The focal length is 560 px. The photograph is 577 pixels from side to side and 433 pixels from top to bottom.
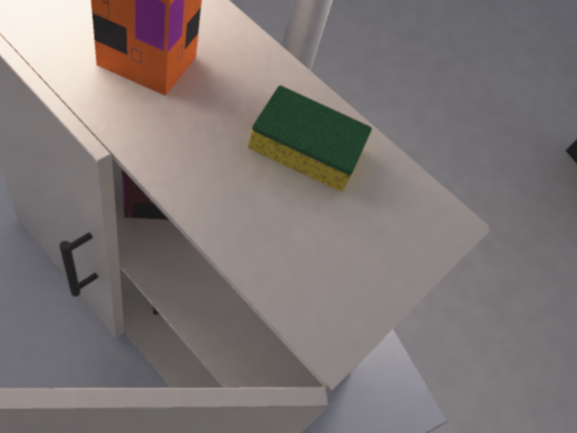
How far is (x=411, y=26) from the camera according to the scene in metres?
2.398

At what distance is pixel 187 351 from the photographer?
803mm

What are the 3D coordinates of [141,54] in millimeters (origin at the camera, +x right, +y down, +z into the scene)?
(-129, -142, 487)

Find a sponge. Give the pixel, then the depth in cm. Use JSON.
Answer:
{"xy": [309, 137], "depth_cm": 48.6}

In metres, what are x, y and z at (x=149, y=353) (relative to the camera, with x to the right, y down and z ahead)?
(-0.198, 0.194, 0.790)

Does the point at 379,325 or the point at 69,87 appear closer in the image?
the point at 379,325

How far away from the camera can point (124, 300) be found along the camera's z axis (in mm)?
824

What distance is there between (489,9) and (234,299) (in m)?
2.443

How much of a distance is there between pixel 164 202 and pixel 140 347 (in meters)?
0.406

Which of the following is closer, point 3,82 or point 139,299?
point 3,82

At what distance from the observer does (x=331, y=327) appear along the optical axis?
16.78 inches

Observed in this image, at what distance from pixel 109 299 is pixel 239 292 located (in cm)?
32.7

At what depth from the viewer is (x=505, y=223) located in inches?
74.68

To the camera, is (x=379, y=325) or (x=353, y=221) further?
(x=353, y=221)

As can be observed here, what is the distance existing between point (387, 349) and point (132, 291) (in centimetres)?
40.6

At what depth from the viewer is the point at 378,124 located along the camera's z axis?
2.026 m

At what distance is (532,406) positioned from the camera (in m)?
1.548

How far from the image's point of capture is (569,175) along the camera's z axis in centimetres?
209.8
